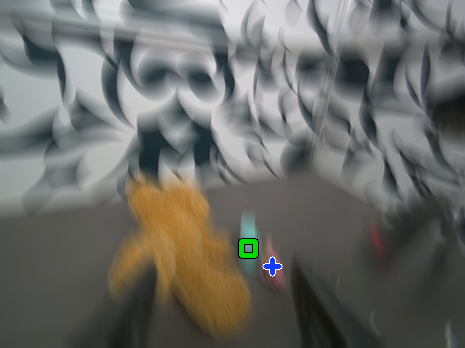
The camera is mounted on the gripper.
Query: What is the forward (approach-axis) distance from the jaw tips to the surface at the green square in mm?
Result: 208 mm forward.
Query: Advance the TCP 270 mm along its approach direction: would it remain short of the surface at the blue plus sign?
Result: no
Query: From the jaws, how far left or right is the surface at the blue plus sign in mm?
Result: Roughly 91 mm to the right.
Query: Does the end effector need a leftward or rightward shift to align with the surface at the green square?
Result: Should be right.
